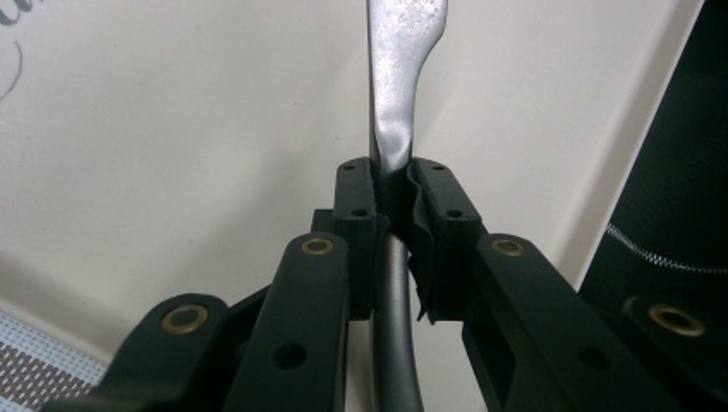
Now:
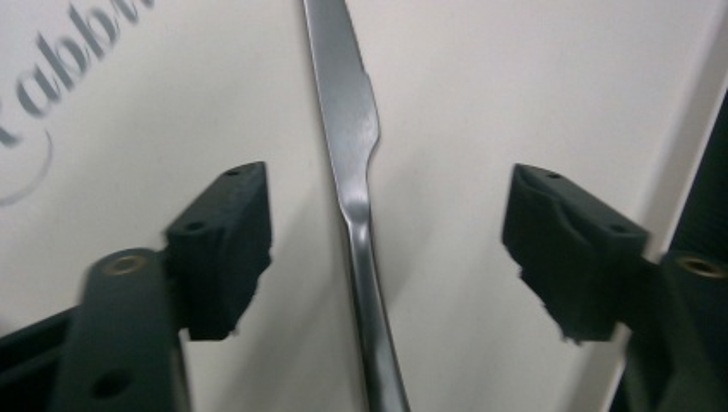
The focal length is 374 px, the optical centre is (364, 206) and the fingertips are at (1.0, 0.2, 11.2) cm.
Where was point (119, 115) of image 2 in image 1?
[96, 33]
